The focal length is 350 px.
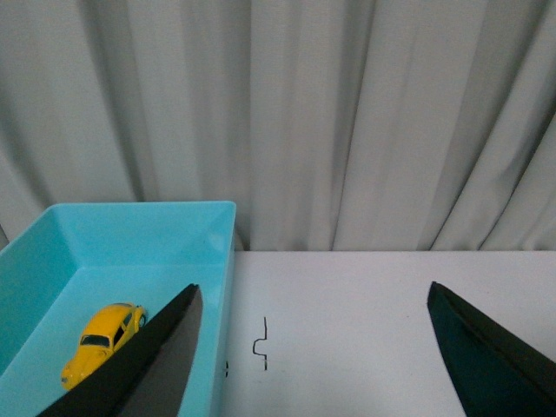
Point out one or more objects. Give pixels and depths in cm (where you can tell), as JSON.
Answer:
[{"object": "turquoise bin", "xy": [221, 252]}, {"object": "yellow beetle toy", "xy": [101, 343], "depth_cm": 33.7}]

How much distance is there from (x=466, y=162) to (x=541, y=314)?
8.37 inches

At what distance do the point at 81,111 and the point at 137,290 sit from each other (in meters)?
0.230

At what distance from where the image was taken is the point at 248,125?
1.398ft

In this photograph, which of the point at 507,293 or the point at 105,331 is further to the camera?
the point at 507,293

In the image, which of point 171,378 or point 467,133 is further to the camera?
point 467,133

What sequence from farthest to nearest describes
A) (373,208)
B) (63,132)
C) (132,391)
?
(373,208), (63,132), (132,391)

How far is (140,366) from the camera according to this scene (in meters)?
0.067

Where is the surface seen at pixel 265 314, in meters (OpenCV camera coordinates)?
(-0.015, 0.124, 0.426)

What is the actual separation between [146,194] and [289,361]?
29.2 centimetres

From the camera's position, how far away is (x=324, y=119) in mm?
410

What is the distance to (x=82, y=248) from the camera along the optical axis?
47.7cm

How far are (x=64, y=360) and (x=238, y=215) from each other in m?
0.266

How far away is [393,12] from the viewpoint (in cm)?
34.0

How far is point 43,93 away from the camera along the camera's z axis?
39.2 cm

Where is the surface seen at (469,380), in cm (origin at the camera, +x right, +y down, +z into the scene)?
(4.6, 4.0, 8.2)

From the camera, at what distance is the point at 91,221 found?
0.455 meters

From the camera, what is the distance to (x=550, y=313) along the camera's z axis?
0.435 metres
